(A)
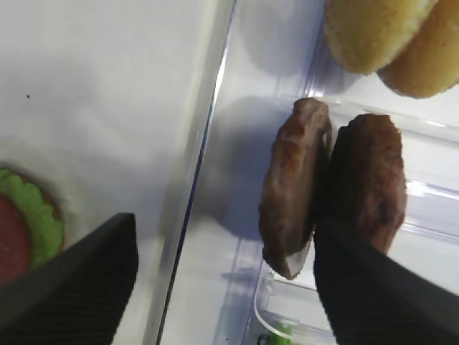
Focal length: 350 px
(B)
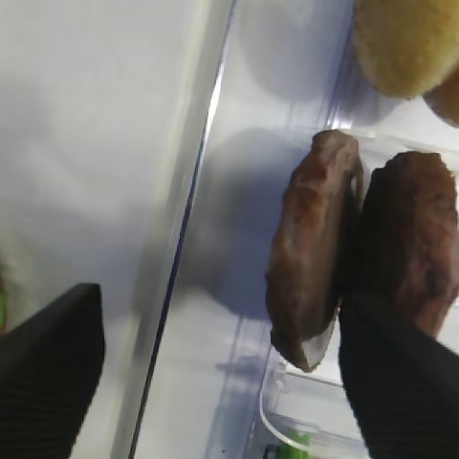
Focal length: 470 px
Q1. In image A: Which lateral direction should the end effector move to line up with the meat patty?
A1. Right

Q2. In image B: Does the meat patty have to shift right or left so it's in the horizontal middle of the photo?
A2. Left

